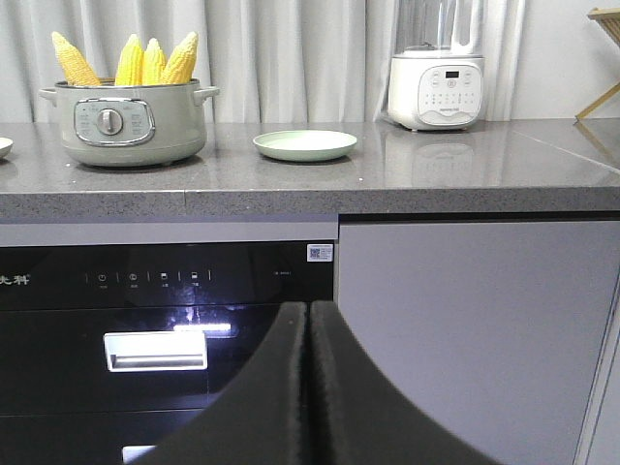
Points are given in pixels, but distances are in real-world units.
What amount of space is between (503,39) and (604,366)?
0.871 m

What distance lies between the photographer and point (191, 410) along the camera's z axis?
0.884 m

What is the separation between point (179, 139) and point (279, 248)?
0.262 metres

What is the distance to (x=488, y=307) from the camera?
2.743 feet

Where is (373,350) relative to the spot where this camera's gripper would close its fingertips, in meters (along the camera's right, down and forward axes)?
(0.111, 0.204, 0.728)

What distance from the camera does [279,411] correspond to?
71 millimetres

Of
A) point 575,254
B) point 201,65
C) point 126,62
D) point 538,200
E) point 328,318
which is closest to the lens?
point 328,318

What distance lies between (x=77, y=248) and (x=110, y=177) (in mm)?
123

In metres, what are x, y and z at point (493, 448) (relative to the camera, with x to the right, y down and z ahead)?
(0.357, 0.451, 0.949)

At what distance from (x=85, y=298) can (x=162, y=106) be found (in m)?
0.342

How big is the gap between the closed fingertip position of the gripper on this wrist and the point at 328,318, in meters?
0.016

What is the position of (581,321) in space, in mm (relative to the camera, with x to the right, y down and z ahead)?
(476, 183, 855)

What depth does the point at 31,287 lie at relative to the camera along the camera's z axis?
778mm

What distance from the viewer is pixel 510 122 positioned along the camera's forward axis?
129.9 cm

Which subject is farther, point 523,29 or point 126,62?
point 523,29

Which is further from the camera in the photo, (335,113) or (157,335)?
(335,113)

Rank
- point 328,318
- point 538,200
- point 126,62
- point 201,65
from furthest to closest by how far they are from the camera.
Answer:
1. point 201,65
2. point 126,62
3. point 538,200
4. point 328,318

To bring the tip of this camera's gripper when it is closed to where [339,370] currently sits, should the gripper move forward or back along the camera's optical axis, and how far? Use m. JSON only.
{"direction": "back", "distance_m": 0.037}

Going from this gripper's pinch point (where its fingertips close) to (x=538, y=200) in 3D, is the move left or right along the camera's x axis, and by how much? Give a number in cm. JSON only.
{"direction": "right", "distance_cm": 34.1}

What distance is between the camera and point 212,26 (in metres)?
1.287

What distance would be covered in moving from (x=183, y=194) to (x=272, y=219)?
5.41 inches

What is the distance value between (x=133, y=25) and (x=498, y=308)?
111.9 cm

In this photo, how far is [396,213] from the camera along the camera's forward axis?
753 mm

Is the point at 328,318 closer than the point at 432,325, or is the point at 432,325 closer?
the point at 328,318

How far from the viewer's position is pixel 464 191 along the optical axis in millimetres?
737

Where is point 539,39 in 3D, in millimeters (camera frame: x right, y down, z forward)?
(596, -466, 1268)

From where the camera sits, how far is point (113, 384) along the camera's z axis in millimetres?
858
